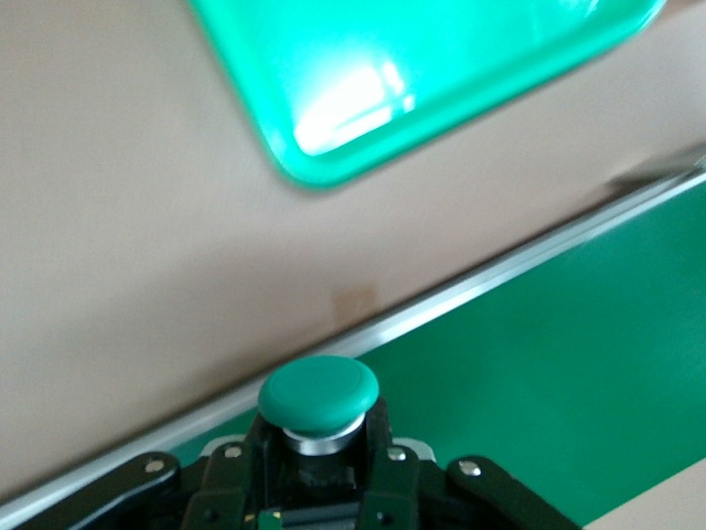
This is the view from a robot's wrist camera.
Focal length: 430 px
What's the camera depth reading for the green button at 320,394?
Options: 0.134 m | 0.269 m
0.134 m

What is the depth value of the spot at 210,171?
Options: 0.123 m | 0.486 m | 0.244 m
0.244 m

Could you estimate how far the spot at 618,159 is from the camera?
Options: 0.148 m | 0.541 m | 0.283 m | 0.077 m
0.283 m

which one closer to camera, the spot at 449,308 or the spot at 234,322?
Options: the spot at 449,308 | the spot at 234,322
the spot at 449,308

